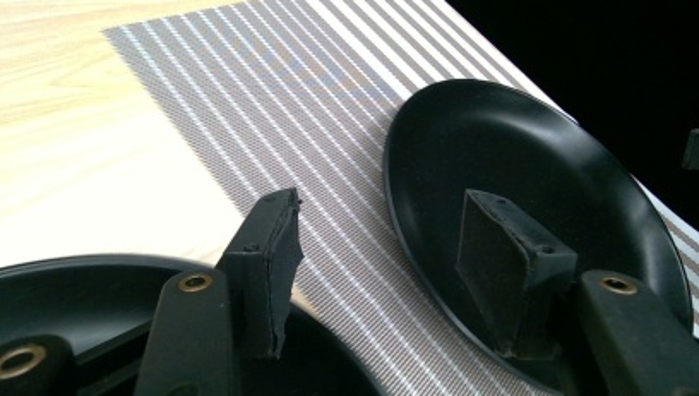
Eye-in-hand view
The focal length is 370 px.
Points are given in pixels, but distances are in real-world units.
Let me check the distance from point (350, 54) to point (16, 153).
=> around 21.3 cm
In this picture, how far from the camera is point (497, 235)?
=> around 8.5 cm
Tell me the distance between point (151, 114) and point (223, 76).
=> around 5.2 cm
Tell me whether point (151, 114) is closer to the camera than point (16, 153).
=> no
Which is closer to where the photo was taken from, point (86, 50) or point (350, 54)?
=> point (86, 50)
